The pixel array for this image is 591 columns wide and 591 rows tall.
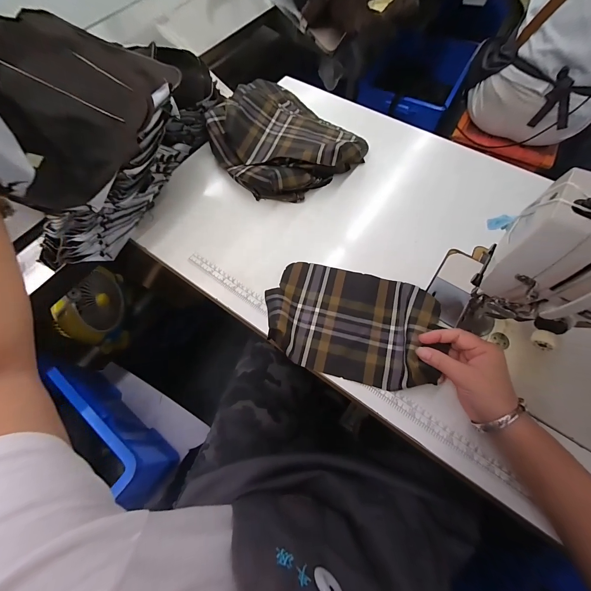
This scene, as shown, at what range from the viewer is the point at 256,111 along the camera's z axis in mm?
546

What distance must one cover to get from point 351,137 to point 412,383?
0.472 meters

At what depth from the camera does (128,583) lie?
6.42 inches

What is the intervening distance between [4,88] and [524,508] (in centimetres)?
82.0

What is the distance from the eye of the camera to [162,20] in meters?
0.721

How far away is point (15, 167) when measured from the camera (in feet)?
0.896

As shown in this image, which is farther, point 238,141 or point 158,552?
point 238,141

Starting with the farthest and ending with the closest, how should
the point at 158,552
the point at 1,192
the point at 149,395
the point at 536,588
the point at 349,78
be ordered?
the point at 349,78 → the point at 149,395 → the point at 536,588 → the point at 1,192 → the point at 158,552

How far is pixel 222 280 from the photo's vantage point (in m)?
0.450

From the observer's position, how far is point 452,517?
0.461 m

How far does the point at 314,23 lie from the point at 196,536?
115.5 cm

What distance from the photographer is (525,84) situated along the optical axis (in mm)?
786

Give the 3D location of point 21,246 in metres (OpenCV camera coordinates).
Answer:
(-0.534, -0.096, 0.545)

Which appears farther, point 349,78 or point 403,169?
point 349,78

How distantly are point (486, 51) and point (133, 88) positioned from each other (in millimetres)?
1085

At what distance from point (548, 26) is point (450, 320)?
864 mm

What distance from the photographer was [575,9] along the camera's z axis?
66.0 cm

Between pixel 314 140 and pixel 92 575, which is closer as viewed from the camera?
pixel 92 575

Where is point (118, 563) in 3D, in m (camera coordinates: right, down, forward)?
(-0.107, 0.162, 0.169)

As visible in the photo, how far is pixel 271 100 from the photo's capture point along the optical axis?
0.568 metres

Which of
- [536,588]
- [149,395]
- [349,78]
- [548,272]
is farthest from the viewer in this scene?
[349,78]

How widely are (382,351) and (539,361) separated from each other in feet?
0.725

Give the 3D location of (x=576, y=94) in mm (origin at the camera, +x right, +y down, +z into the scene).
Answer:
(730, -523, 728)
